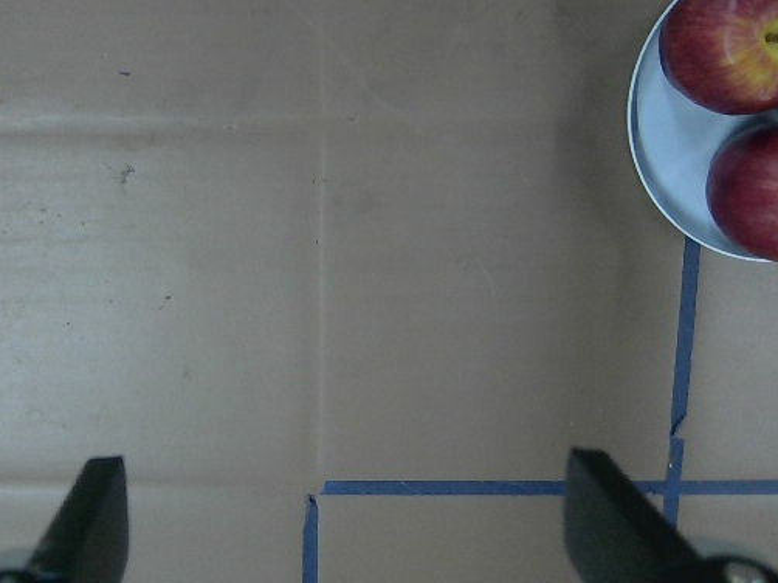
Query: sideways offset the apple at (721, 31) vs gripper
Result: Right: 0.203m
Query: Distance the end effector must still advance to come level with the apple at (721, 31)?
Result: 0.215m
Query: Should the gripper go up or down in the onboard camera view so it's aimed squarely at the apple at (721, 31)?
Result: Up
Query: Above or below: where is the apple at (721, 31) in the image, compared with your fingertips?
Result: Above
